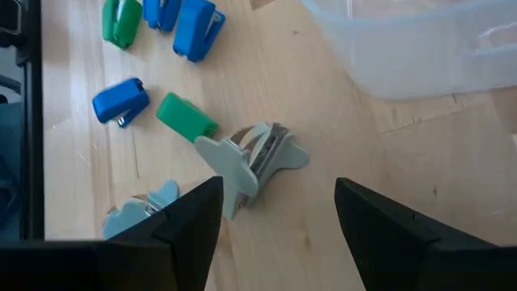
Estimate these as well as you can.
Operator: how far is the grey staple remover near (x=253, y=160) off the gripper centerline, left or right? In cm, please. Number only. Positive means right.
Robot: -1.3
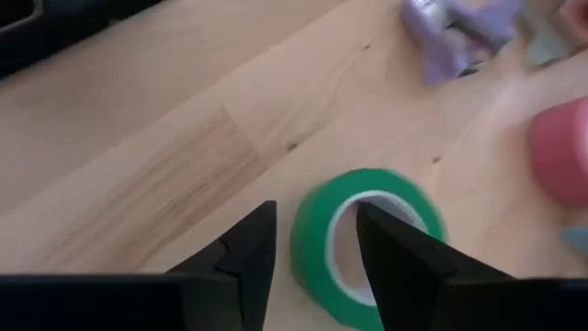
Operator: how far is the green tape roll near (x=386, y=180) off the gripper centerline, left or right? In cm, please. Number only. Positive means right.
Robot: 2.7
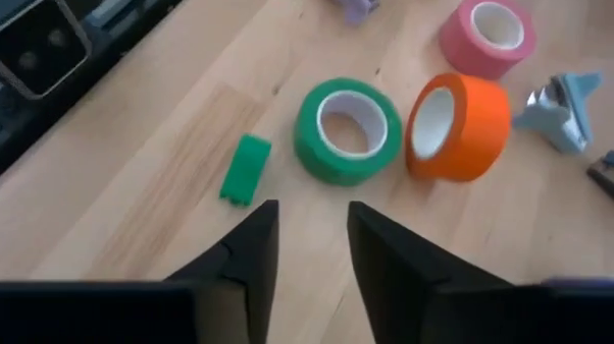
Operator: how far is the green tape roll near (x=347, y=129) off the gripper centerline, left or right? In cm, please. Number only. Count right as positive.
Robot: 2.8
